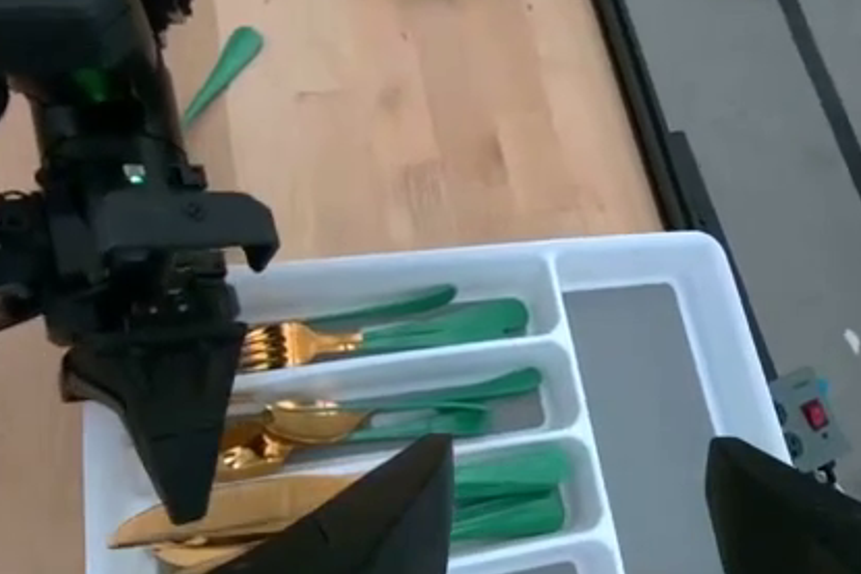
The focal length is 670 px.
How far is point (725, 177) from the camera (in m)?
1.657
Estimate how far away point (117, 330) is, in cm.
25.0
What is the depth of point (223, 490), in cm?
37.0
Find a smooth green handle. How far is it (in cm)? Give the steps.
Position in the image: (482, 322)
Endpoints: (364, 338), (528, 315)
Span in the image = √((528 - 364)² + (338 - 315)²) = 166 px
Real span ≈ 10.7 cm
Depth = focal length × real span / span in the image = 670 × 10.7 / 166 = 43.2 cm
